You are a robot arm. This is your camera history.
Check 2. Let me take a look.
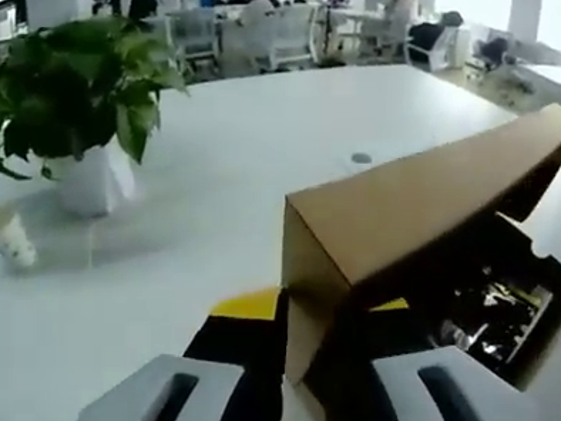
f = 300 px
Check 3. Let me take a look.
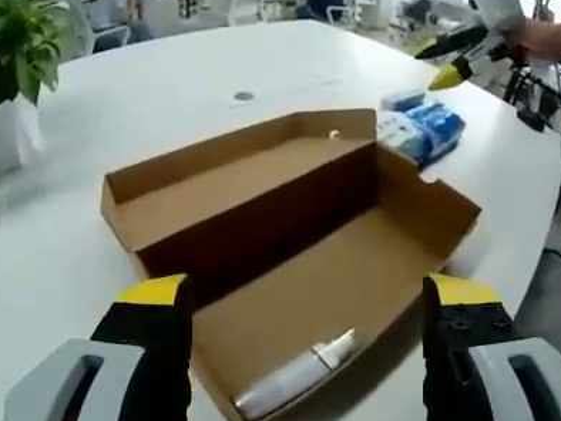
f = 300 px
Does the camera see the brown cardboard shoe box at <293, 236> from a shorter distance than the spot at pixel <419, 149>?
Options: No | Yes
Yes
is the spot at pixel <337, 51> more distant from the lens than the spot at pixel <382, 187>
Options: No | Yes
Yes
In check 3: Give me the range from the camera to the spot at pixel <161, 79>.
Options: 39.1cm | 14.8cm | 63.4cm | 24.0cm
63.4cm
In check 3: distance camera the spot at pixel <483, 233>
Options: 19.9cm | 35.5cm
35.5cm
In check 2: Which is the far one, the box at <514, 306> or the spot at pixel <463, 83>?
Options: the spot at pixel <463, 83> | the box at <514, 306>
the spot at pixel <463, 83>
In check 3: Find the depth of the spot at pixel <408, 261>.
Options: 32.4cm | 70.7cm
32.4cm
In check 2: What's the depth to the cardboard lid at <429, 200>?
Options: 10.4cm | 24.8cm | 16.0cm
10.4cm
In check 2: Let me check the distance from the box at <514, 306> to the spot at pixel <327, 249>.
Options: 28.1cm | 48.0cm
28.1cm
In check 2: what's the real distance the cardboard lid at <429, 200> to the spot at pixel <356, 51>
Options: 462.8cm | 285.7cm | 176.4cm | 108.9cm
462.8cm
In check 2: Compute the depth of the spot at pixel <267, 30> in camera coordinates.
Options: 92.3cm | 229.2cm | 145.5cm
229.2cm
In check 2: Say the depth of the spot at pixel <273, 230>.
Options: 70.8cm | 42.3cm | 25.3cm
42.3cm
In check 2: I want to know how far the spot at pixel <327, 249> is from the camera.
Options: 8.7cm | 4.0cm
8.7cm
